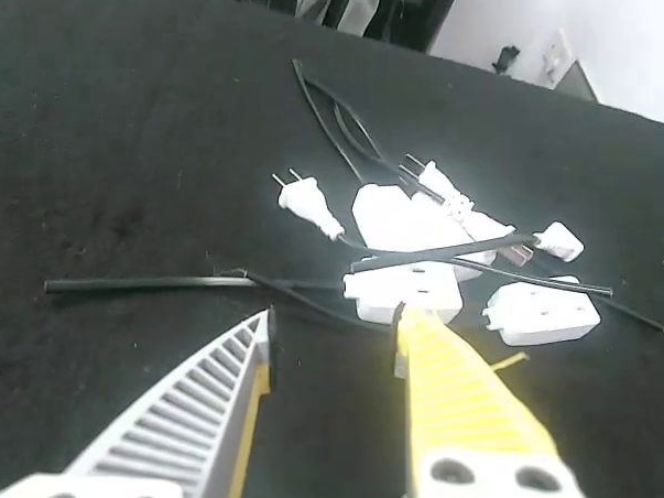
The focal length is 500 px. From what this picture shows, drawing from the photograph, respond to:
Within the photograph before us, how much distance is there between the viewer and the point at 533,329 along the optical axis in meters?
0.25

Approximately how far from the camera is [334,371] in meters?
0.23

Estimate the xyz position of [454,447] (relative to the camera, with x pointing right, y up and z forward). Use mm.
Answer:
(19, -31, 79)

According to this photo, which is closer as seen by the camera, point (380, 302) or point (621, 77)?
point (380, 302)

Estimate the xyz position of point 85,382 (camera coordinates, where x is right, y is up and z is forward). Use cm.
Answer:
(-9.5, -5.1, 19.3)

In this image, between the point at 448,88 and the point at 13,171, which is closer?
the point at 13,171

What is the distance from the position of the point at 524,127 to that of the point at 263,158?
218 mm

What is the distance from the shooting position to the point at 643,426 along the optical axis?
25.3 cm

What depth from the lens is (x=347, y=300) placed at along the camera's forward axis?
0.25m

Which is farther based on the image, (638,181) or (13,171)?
(638,181)

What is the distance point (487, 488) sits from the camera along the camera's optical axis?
0.07 m

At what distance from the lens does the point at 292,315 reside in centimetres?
23.5

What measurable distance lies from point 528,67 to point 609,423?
1.70 meters

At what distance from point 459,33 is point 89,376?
1843 mm

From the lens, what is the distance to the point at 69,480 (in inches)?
2.78

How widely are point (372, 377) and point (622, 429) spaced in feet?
0.42

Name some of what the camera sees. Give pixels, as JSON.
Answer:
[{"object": "long black cord", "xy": [151, 283]}]

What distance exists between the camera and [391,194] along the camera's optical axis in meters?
0.28
